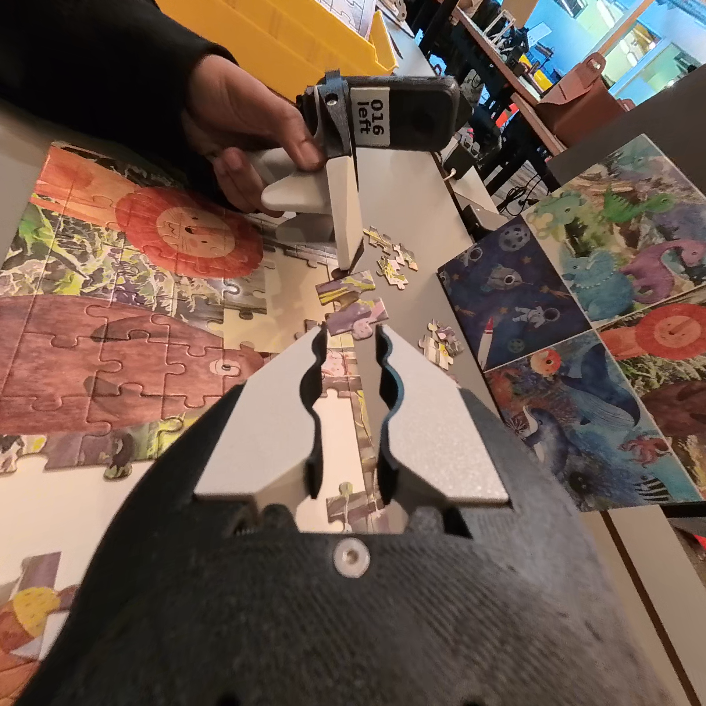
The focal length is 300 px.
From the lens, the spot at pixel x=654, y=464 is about 24.6 centimeters away.
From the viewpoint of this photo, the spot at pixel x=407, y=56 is 78.7 centimeters away.
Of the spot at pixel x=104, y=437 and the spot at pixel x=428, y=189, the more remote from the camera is the spot at pixel x=428, y=189.
